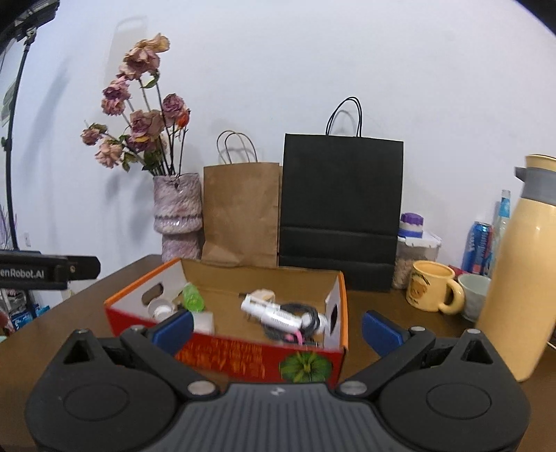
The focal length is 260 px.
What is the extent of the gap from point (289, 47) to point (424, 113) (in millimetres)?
385

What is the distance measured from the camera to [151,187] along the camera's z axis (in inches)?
28.30

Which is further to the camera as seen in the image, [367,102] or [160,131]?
[367,102]

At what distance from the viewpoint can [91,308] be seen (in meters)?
0.410

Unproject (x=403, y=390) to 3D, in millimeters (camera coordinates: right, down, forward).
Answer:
(31, 34, 52)

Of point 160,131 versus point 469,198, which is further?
point 469,198

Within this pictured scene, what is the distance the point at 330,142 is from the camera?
488 millimetres

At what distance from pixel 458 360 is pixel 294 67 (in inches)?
27.32

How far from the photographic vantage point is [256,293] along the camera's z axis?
434mm

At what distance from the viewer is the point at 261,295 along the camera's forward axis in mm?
426

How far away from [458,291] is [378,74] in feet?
1.754

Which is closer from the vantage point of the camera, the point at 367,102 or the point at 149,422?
the point at 149,422

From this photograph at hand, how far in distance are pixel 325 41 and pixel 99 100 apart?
0.803 m

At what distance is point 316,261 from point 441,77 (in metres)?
0.597

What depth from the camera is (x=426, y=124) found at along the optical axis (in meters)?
0.514

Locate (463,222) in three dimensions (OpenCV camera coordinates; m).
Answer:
(0.493, -0.077, 0.560)

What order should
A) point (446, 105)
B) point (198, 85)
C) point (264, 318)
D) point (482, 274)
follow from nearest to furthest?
point (264, 318), point (446, 105), point (482, 274), point (198, 85)

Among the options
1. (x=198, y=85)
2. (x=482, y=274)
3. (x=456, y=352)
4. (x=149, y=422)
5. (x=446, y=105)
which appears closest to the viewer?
(x=149, y=422)

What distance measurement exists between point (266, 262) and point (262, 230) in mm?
77

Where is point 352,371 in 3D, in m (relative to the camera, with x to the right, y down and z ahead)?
(0.097, 0.158, 0.304)

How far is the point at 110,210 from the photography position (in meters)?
0.780

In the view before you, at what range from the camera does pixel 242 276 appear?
0.496 meters

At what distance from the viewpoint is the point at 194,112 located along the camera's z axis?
0.624 meters
